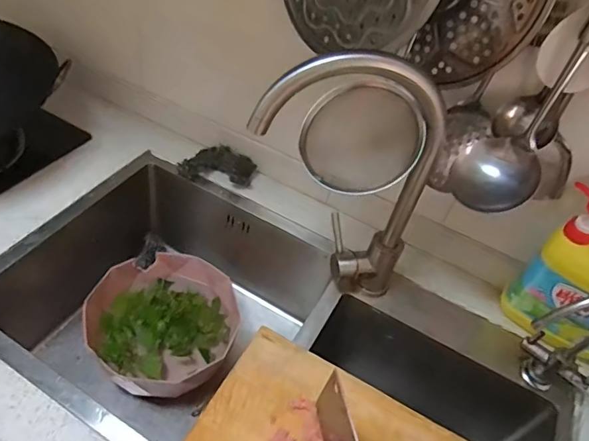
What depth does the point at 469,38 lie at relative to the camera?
0.531 m

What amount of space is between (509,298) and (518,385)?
11.6 cm

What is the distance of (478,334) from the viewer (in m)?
0.706

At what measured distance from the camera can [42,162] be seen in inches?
31.32

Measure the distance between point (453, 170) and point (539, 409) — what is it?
34.6 centimetres

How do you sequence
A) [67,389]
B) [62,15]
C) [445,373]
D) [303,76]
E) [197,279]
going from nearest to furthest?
[303,76]
[67,389]
[445,373]
[197,279]
[62,15]

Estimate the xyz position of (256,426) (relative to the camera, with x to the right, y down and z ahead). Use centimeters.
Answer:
(-4.4, 23.3, 53.3)

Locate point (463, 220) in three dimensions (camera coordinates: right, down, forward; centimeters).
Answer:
(25.2, 0.1, 73.5)

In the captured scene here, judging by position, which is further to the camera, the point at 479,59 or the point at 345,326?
the point at 345,326

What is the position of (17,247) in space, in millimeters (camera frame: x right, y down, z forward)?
(-402, 39, 655)

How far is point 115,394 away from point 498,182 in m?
0.628

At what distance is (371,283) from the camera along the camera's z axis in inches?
27.09

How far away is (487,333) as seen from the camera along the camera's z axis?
0.708m

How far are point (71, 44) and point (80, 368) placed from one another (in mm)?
1326

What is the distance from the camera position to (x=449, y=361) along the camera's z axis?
711 millimetres

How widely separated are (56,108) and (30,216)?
0.780 ft

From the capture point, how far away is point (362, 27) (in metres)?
0.553

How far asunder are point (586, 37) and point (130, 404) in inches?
29.65

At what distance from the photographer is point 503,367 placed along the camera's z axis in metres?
0.677

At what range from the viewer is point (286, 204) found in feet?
2.747

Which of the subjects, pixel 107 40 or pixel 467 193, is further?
pixel 107 40

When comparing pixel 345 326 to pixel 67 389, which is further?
pixel 345 326

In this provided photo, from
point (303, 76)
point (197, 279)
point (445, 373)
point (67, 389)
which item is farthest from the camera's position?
point (197, 279)
